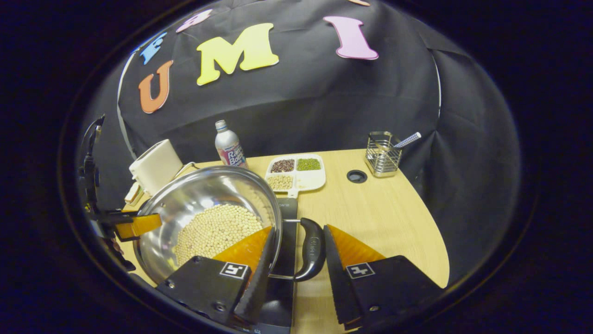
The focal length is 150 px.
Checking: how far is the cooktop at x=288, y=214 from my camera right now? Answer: I'd estimate 24.6 centimeters.
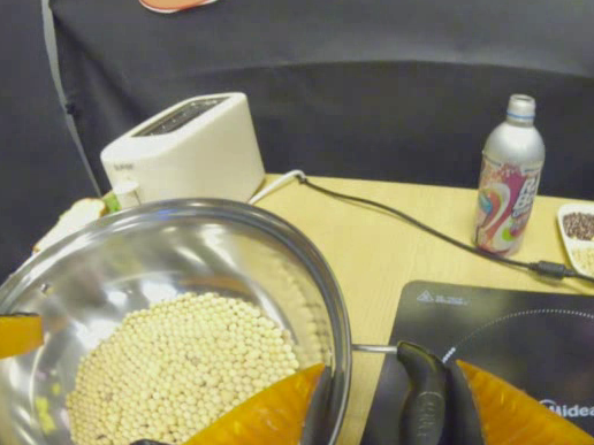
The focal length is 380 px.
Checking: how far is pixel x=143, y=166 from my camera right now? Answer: I'd estimate 38.7 centimeters.
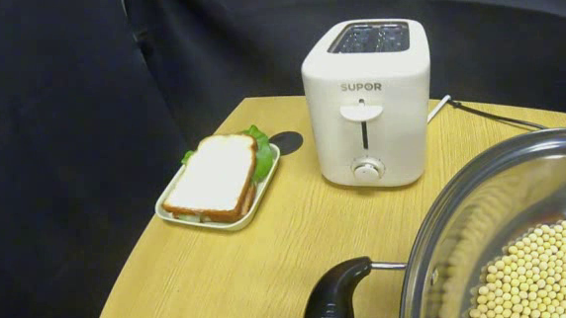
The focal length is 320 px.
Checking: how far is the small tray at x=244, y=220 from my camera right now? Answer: I'd estimate 32.8 centimeters.
